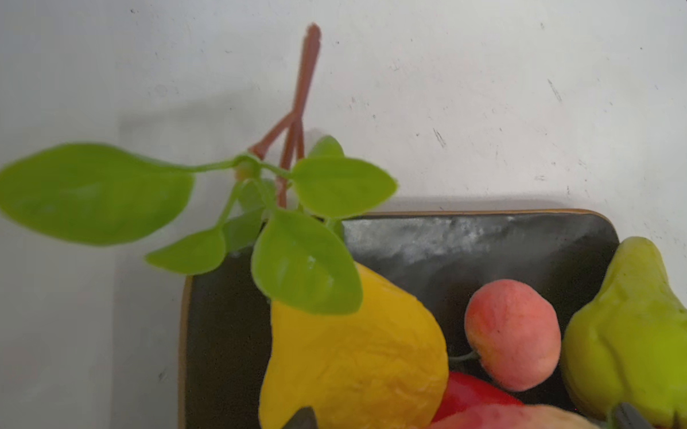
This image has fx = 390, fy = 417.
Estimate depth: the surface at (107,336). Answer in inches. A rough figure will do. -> roughly 6 inches
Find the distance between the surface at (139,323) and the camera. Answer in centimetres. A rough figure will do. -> roughly 16 centimetres
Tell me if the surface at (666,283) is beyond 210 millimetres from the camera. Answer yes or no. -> no
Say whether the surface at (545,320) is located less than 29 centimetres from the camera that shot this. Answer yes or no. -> yes
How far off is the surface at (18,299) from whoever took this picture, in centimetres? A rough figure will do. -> roughly 15 centimetres
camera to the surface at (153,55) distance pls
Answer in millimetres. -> roughly 188 millimetres
